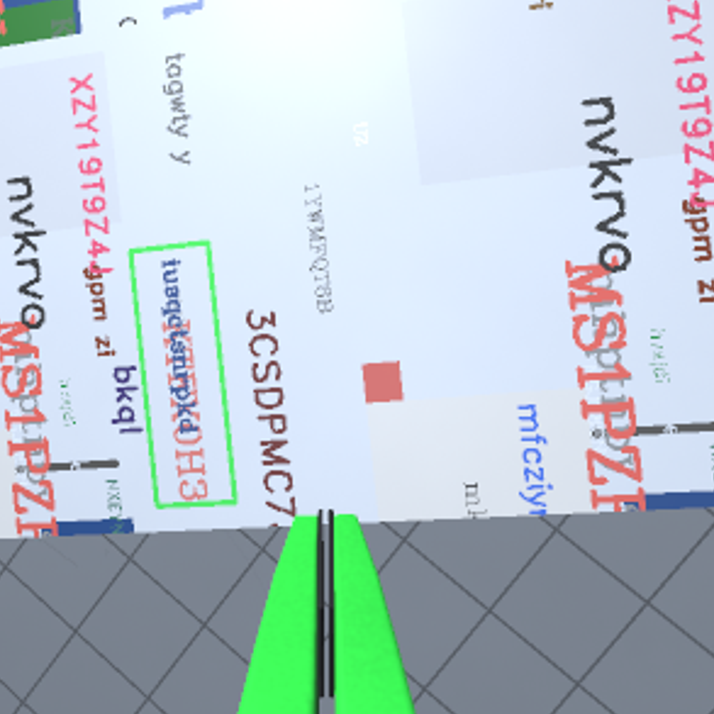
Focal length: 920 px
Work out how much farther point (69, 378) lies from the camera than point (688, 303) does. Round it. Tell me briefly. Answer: I'd say 4 cm.
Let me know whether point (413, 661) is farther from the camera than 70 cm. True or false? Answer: false
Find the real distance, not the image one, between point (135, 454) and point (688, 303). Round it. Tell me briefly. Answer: It's about 18 cm.
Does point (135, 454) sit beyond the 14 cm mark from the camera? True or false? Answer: true
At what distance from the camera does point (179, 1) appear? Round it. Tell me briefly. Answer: It's 29 cm away.
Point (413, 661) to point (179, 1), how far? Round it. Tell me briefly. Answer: Just about 22 cm.
